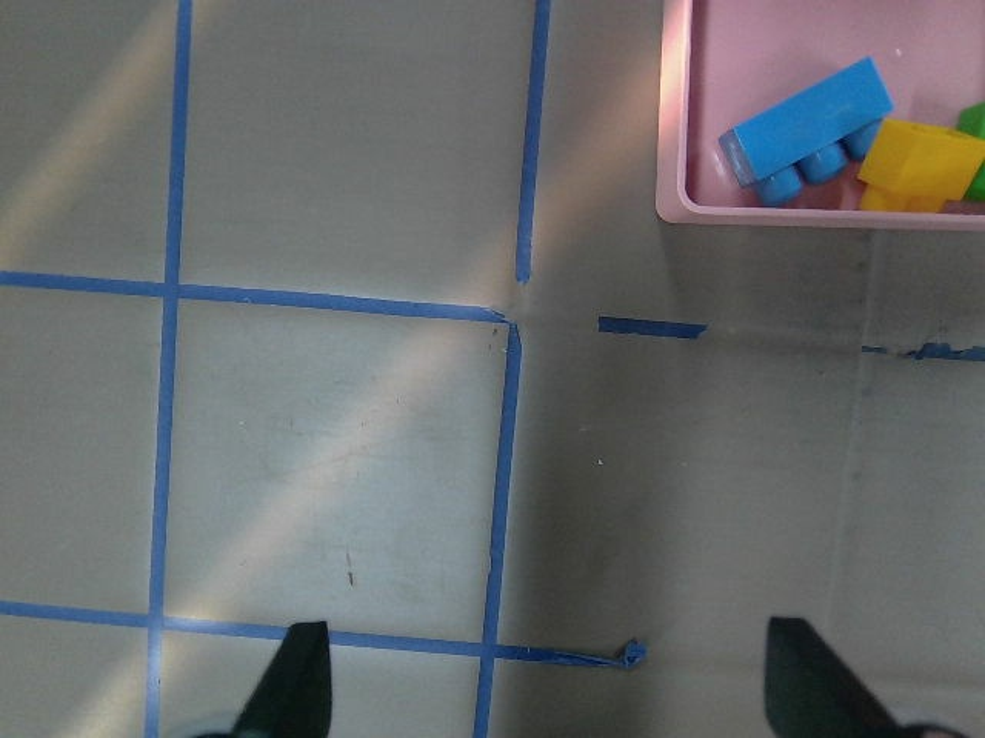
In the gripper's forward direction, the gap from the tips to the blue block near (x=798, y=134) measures 12.2 inches.
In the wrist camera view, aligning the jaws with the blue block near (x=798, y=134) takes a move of 7.0 inches right and 6.9 inches up.
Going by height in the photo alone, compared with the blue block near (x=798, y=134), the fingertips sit lower.
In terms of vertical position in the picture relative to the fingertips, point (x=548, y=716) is further down.
